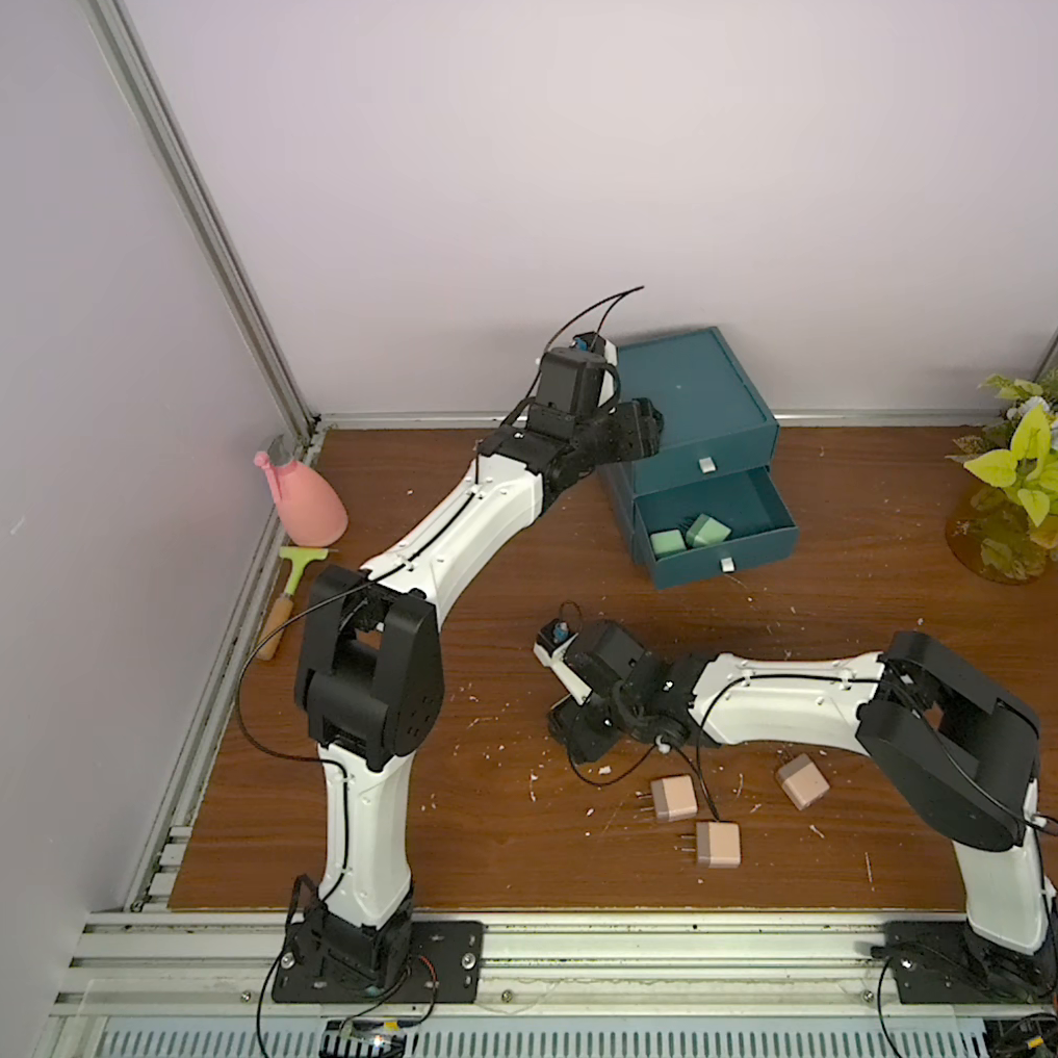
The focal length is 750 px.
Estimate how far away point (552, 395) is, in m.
0.727
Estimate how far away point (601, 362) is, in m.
0.740
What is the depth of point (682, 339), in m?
1.038
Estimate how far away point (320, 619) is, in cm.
53.5
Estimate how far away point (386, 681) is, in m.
0.523
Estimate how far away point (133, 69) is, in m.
0.828
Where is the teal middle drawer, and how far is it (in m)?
(764, 537), 0.901 m
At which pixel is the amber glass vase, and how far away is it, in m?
(1022, 515), 0.799 m
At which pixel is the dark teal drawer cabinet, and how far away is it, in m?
(707, 496), 0.918 m
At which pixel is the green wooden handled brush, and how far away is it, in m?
(294, 553), 1.081 m
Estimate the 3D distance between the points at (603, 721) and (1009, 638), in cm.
55.7
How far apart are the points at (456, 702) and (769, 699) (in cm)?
47.9
